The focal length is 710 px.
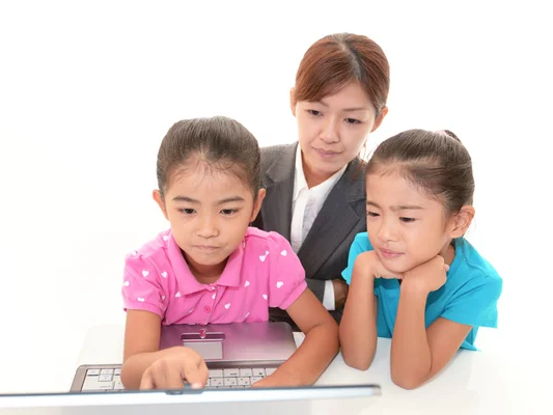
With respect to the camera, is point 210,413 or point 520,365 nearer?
point 210,413

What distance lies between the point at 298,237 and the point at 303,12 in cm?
144

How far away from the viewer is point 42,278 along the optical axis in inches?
108

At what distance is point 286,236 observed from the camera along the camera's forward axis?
202 centimetres

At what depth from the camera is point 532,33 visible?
3253mm

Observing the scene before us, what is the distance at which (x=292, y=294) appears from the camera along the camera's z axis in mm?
1497

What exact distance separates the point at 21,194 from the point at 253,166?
6.54 feet

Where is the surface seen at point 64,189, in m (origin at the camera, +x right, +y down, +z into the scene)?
(-0.94, -0.08, 3.14)

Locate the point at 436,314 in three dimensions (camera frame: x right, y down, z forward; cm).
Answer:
(34, 23, 150)

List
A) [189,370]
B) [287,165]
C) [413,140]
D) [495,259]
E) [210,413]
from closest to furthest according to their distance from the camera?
[210,413], [189,370], [413,140], [287,165], [495,259]

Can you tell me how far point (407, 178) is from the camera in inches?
53.0

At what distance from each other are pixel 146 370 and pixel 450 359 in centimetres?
62

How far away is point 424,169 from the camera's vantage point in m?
1.35

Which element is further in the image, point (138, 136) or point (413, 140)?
point (138, 136)

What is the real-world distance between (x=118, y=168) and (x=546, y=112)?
6.51ft

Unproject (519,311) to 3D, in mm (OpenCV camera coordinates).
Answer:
(965, 414, 2838)

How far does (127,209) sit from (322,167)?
1.47 metres

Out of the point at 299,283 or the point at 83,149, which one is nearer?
the point at 299,283

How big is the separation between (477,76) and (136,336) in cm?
239

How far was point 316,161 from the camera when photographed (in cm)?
188

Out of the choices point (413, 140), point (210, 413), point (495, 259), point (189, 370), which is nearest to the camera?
point (210, 413)

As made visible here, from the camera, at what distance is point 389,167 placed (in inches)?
53.7

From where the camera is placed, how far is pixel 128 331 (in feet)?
4.44
